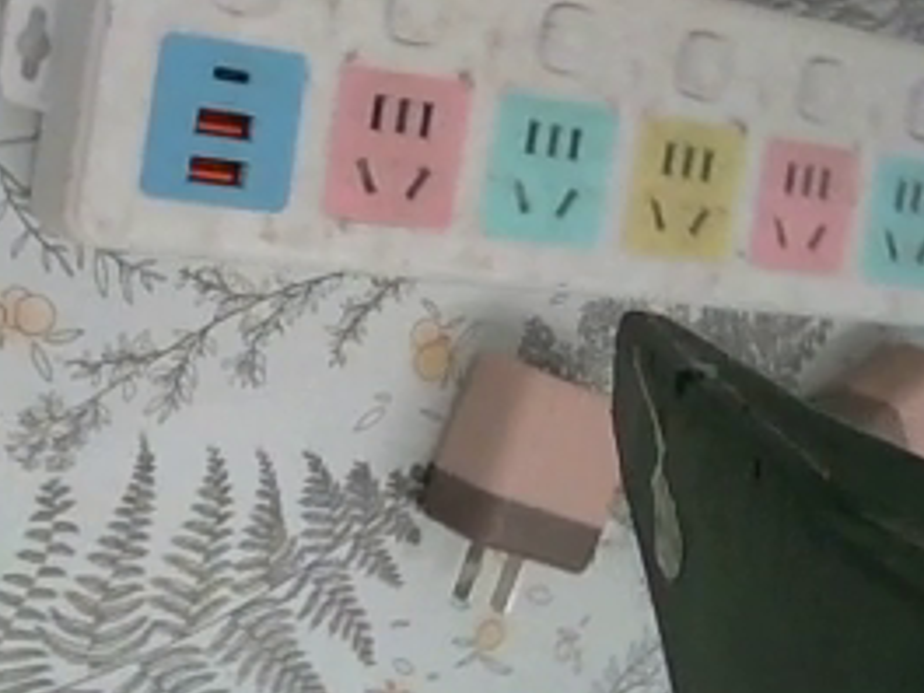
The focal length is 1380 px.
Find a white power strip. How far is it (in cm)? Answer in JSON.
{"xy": [288, 78], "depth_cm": 29.1}
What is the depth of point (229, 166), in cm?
28.8
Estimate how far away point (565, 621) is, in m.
0.378
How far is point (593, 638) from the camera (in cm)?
38.3
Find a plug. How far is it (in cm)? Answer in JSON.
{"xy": [519, 481], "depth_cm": 33.2}
